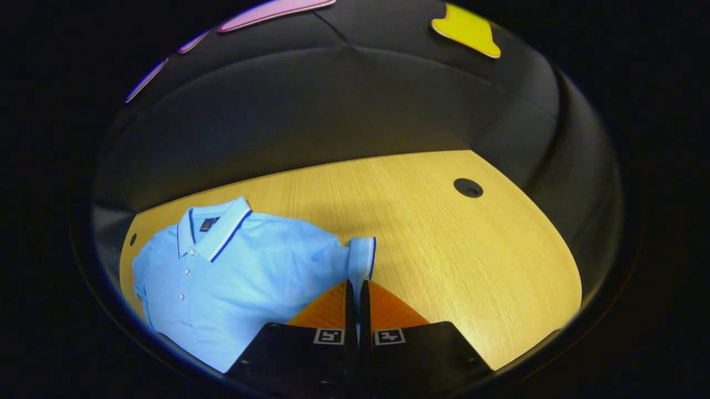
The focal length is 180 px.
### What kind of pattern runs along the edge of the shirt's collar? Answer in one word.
Stripes

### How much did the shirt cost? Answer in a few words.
Can't tell from the photo.

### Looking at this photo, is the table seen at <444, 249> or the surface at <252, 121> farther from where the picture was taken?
surface at <252, 121>

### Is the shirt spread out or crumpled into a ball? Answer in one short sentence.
The shirt is spread out on the table.

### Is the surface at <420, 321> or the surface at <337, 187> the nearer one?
surface at <420, 321>

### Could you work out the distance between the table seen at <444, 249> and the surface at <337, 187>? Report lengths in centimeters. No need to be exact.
17

